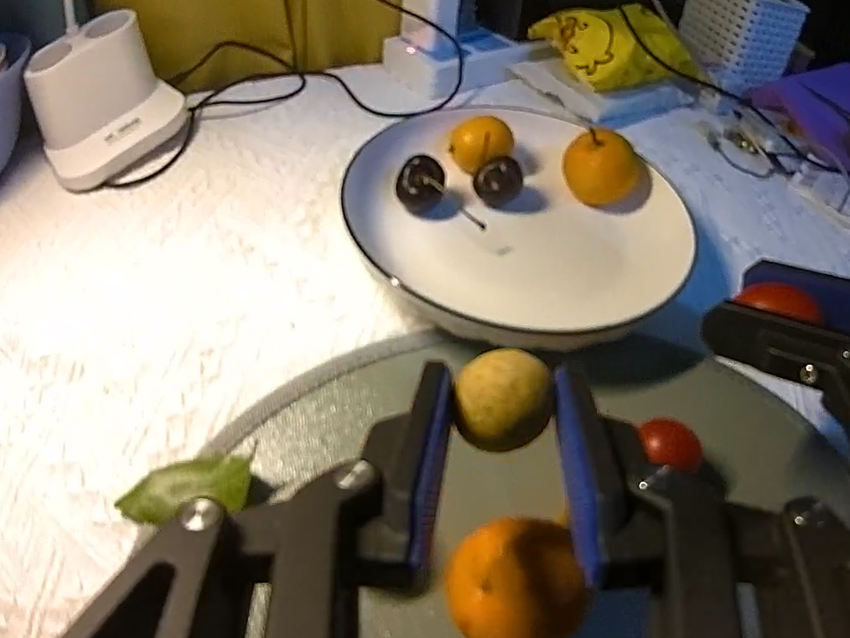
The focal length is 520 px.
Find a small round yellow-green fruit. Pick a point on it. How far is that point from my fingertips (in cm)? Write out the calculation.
Where the fingertips would meet: pixel (497, 387), depth ≈ 13.1 cm
Small round yellow-green fruit: pixel (501, 399), depth ≈ 11.0 cm
Forward = object depth − fingertip depth = 11.0 − 13.1 = -2.1 cm
Right of the fingertips ≈ 0.1 cm
Down from the fingertips ≈ -0.3 cm
Straight-line distance = √(forward² + right² + down²) = √((-2.1)² + 0.1² + (-0.3)²) = 2.1 cm
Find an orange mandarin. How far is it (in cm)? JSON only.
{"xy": [516, 583], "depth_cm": 11.3}
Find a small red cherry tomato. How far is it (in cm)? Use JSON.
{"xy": [669, 441], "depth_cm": 16.5}
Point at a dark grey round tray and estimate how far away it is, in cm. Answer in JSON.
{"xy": [336, 407], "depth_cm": 18.1}
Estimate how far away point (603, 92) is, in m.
0.372
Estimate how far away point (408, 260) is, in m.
0.234
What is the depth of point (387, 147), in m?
0.270
